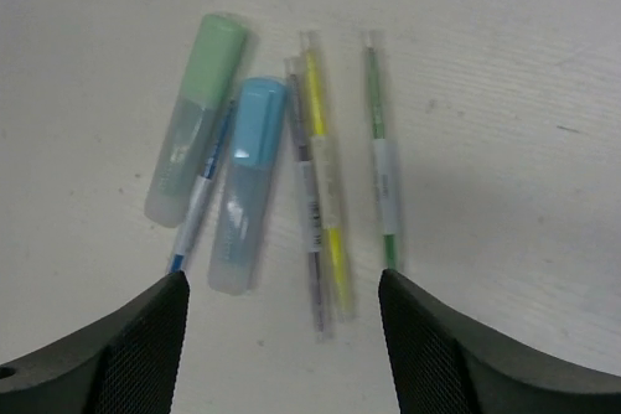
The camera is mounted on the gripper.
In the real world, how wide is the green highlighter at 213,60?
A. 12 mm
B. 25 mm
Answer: B.
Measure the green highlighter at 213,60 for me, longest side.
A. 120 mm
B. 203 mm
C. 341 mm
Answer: A.
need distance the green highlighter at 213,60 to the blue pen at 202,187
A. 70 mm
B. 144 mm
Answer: A.
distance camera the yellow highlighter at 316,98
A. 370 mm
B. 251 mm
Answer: B.
